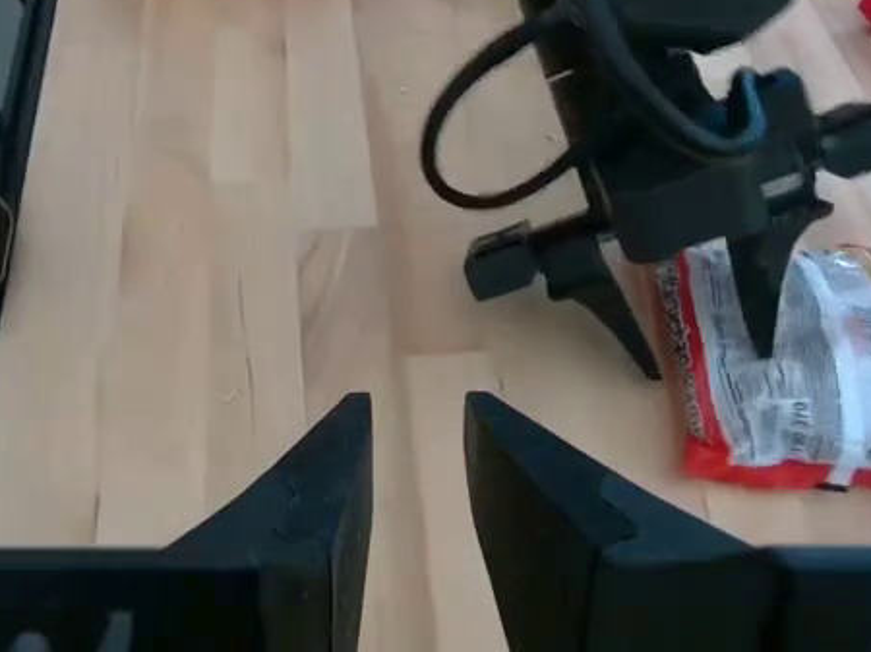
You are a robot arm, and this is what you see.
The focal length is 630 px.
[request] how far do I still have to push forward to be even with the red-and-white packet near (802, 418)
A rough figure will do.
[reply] 0.14 meters
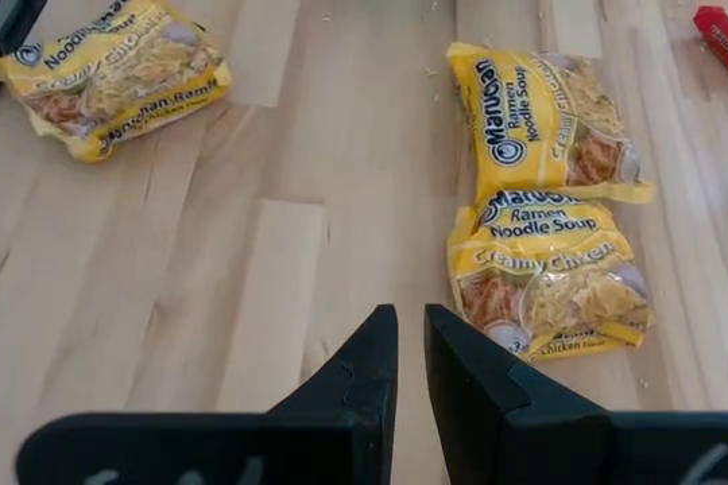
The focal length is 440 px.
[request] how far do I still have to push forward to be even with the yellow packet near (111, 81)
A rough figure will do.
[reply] 0.20 meters
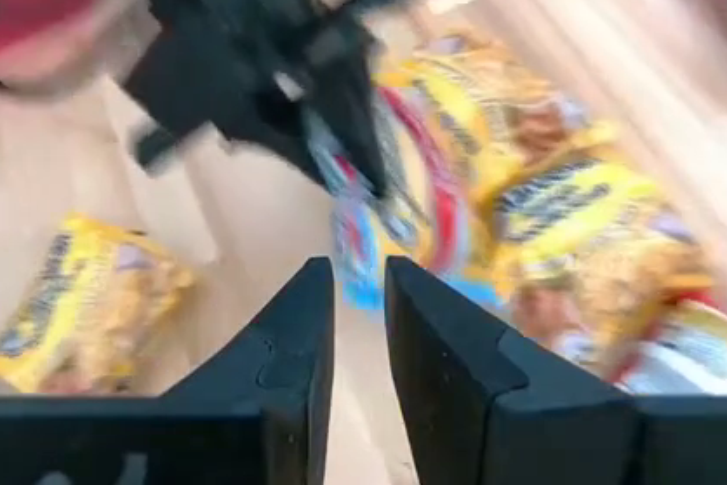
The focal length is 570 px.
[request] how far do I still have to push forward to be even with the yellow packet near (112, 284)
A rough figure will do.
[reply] 0.23 meters
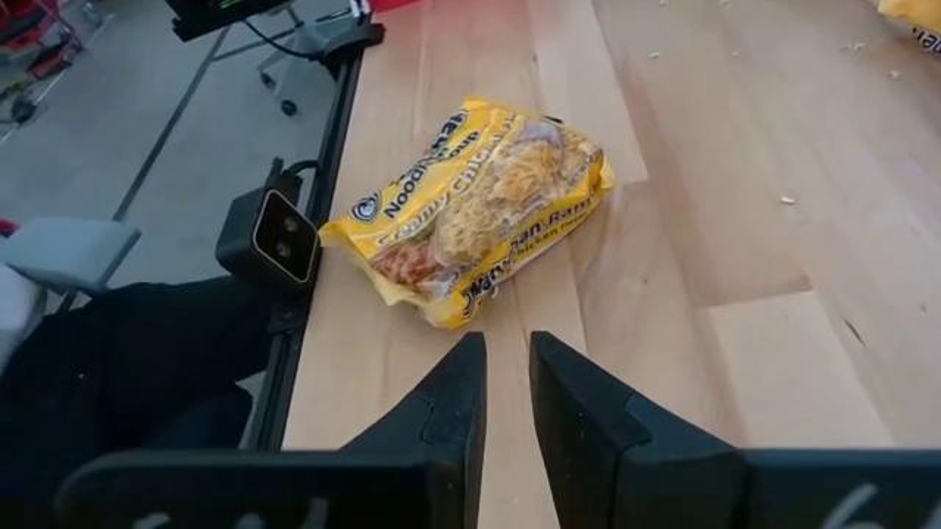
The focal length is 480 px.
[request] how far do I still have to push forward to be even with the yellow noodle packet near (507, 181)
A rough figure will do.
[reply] 0.13 meters
